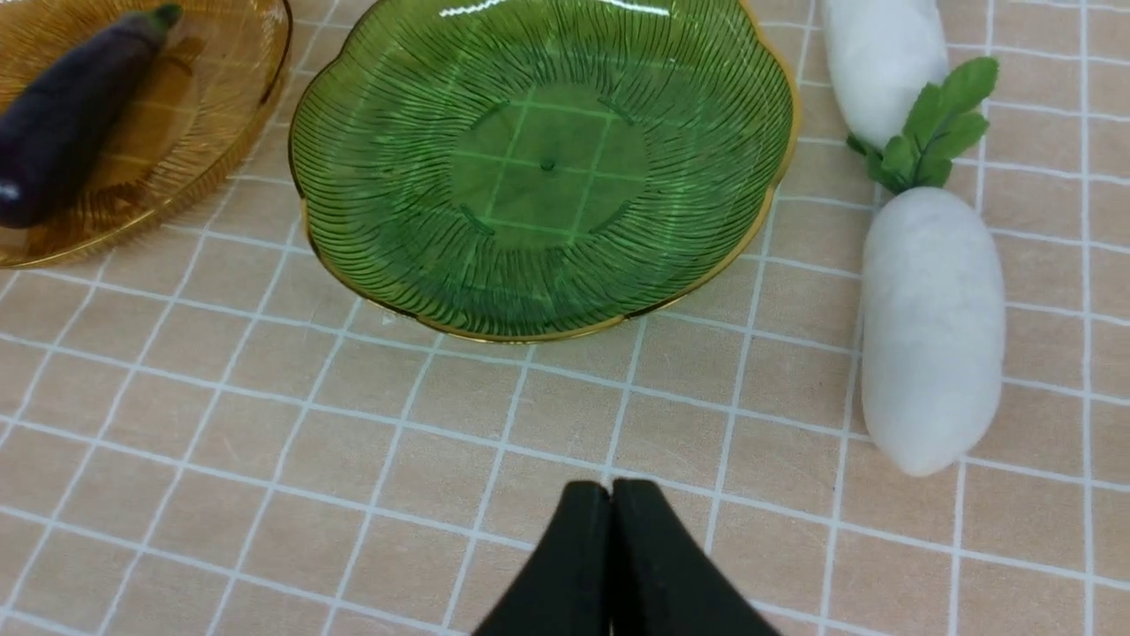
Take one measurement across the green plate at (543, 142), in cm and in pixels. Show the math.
Actual size ≈ 22.1 cm
Edge pixels: (292, 170), (783, 170)
Size in pixels = 783 - 292 = 491 px
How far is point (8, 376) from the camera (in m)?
0.392
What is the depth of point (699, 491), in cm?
35.4
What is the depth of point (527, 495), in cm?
35.7
